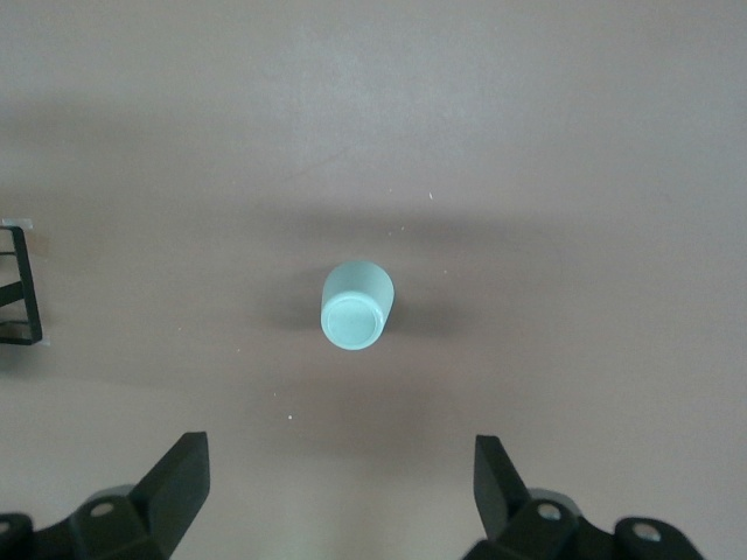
How far are the fingers' ends from the cup located at (356, 306)? Measure in mm. Answer in JSON.
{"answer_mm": 236}
